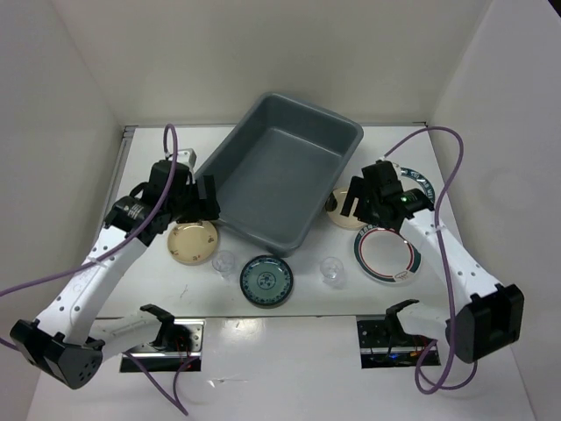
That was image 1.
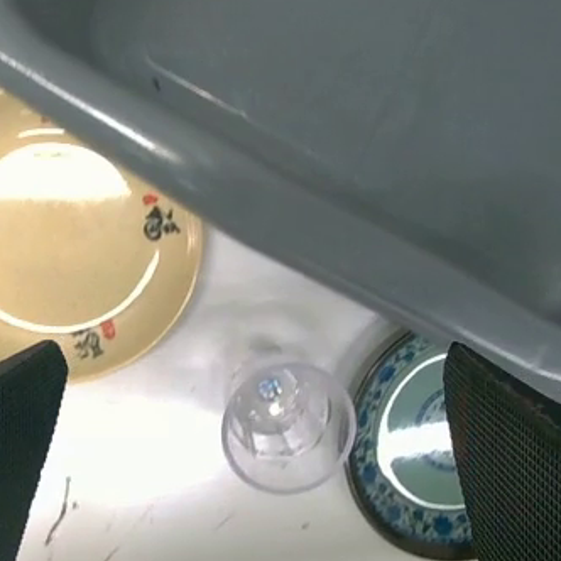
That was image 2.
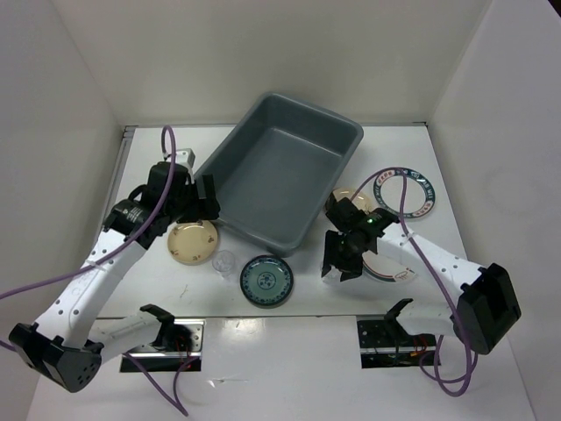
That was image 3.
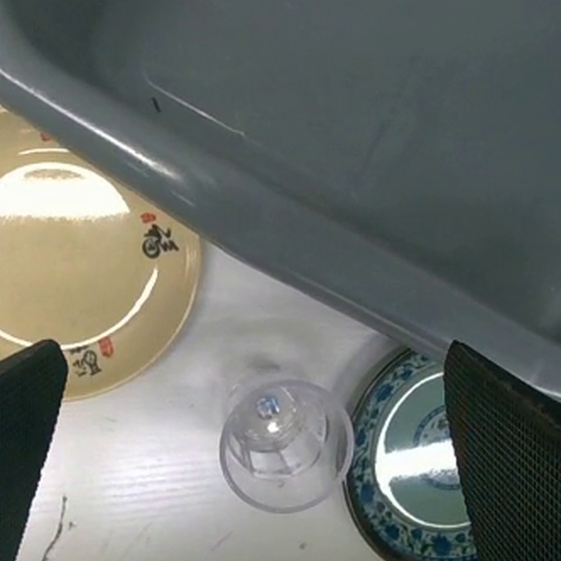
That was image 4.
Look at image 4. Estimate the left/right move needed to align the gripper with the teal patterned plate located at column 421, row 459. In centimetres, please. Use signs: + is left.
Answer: -9.1
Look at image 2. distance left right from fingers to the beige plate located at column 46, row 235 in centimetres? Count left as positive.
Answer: +11.4
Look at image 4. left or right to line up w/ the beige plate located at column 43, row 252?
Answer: left
